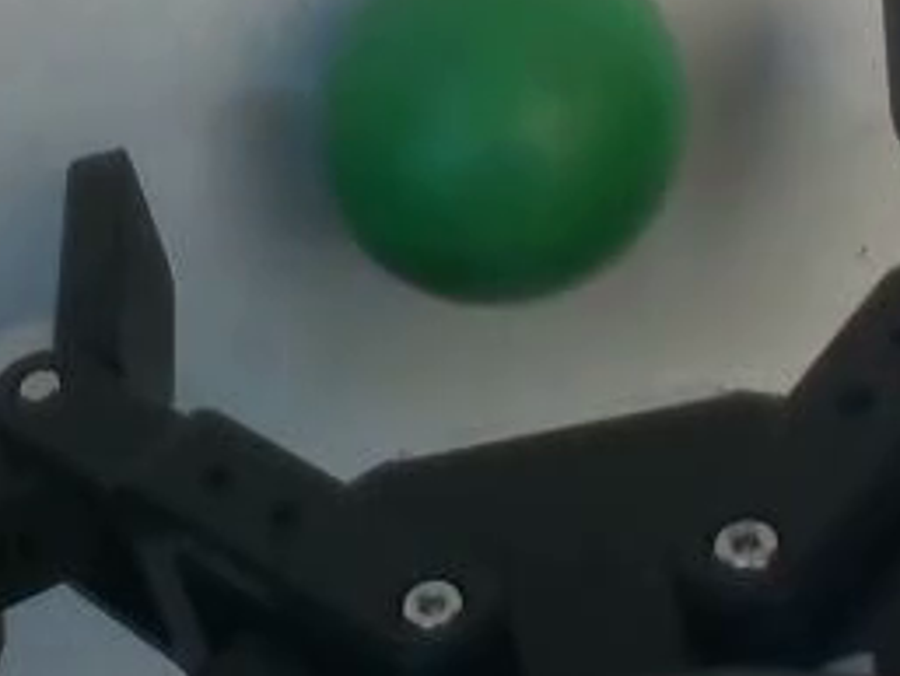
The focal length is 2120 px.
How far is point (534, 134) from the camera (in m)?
0.223
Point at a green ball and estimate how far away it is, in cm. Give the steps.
Pixel: (506, 110)
Edge pixels: (327, 113), (684, 113)
Size in the image = 684 − 327 = 357 px
True size ≈ 3.9 cm
Depth = focal length × true size / size in the image = 2120 × 3.9 / 357 = 23.2 cm
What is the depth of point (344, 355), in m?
0.291
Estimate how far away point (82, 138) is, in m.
0.266
